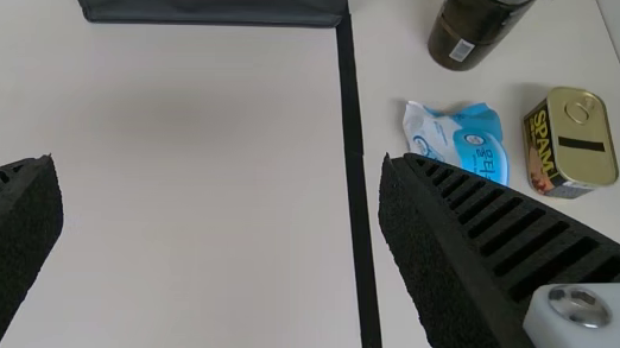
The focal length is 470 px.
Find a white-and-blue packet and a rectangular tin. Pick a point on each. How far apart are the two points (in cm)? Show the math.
White-and-blue packet: at (459, 140), depth: about 41.1 cm
Rectangular tin: at (571, 143), depth: about 42.8 cm
Offset in the image plane: about 11.3 cm
Depth offset = 42.8 - 41.1 = 1.7 cm
Distance = sqrt(offset in the image plane^2 + depth offset^2) = sqrt(11.3^2 + 1.7^2) = 11.4 cm
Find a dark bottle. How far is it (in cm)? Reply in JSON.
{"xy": [484, 4], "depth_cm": 41.9}
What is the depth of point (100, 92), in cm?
49.6
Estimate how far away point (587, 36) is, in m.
0.54
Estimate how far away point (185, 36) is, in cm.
52.8
